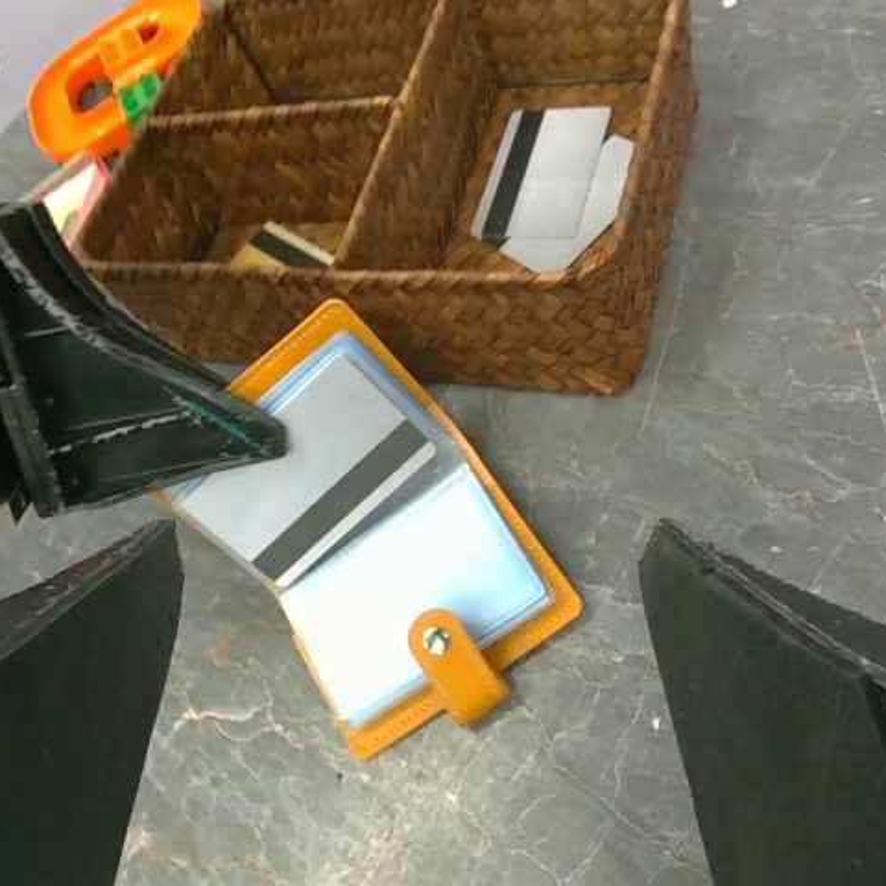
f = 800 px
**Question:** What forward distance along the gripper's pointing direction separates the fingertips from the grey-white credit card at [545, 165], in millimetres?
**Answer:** 282 mm more.

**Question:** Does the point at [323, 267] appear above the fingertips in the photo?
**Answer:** Yes.

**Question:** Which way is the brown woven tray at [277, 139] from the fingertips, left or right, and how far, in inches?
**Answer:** Around 2.6 in left.

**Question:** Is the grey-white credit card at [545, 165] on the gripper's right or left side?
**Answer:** It's right for the grey-white credit card at [545, 165].

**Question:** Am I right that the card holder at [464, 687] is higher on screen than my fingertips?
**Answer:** No.

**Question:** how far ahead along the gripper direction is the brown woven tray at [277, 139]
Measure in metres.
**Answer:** Something like 0.280 m.

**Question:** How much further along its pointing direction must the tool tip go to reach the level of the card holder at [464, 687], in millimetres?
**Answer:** 30 mm in the pointing direction.

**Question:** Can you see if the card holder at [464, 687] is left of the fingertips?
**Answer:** no

